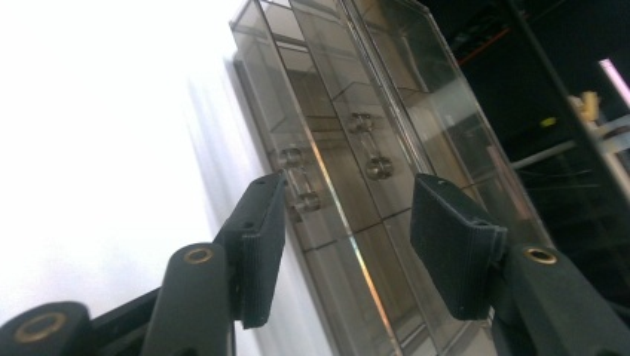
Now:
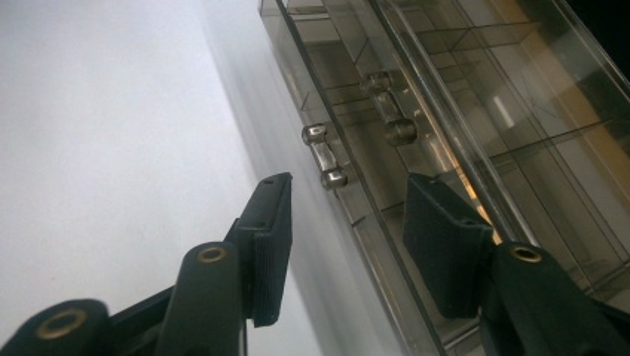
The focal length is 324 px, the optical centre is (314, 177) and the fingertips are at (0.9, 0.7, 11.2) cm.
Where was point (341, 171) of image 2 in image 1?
[314, 196]
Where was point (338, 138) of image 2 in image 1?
[316, 163]
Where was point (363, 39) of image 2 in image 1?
[346, 80]
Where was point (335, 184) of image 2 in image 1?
[309, 208]
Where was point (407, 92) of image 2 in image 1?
[388, 135]
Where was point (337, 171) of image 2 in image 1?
[312, 196]
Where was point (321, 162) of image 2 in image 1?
[296, 186]
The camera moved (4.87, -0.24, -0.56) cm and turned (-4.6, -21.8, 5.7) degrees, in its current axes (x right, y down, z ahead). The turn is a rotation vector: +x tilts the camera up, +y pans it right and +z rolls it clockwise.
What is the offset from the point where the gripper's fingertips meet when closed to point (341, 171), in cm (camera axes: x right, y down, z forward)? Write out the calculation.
Match in image 1: (314, 196)
Lens distortion: small
Without the rotation = (314, 196) rotated by (4.6, 21.8, -5.7) degrees = (444, 164)
Parallax in x = 444 − 341 = 103 px
Pixels from centre = 444 − 314 = 130 px
Depth = (focal length × move right − pixels from centre × move ahead) / parallax = (324 × 4.87 − 130 × (-0.56)) / 103 = (1577.88 − (-72.8)) / 103 = 1650.68 / 103 = 16.0 cm
Right of the camera = (x − centre x) × depth / focal length = (341 − 314) × 16.0 / 324 = 1.3 cm
Down from the camera = (y − centre y) × depth / focal length = (171 − 177) × 16.0 / 324 = -0.3 cm
From the fingertips = (right, down, depth) − fingertips = (1.3, -0.3, 16.0) − (0.9, 0.7, 11.2) = (0.4, -1.0, 4.8) cm
Would the fingertips close on that exact spot? no
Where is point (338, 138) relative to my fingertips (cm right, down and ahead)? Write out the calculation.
Match in image 1: (316, 163)
Lens distortion: small
Without the rotation = (316, 163) rotated by (4.6, 21.8, -5.7) degrees = (443, 128)
Parallax in x = 443 − 338 = 105 px
Pixels from centre = 443 − 314 = 129 px
Depth = (focal length × move right − pixels from centre × move ahead) / parallax = (324 × 4.87 − 129 × (-0.56)) / 105 = (1577.88 − (-72.24)) / 105 = 1650.12 / 105 = 15.7 cm
Right of the camera = (x − centre x) × depth / focal length = (338 − 314) × 15.7 / 324 = 1.2 cm
Down from the camera = (y − centre y) × depth / focal length = (138 − 177) × 15.7 / 324 = -1.9 cm
From the fingertips = (right, down, depth) − fingertips = (1.2, -1.9, 15.7) − (0.9, 0.7, 11.2) = (0.3, -2.6, 4.5) cm
Would the fingertips close on that exact spot? no
